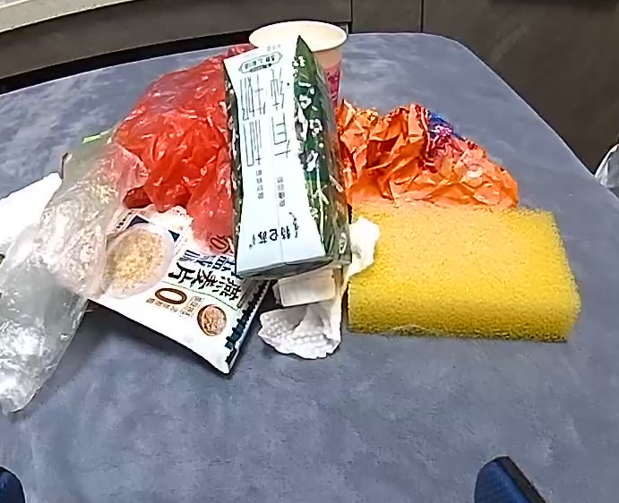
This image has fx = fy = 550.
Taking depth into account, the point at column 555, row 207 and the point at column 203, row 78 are 25 cm apart.
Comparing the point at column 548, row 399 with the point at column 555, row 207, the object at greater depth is the point at column 555, row 207.
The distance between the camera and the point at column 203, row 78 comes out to 34 cm.
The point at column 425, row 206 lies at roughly 31 cm from the camera.
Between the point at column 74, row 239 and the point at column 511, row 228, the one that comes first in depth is the point at column 74, row 239.
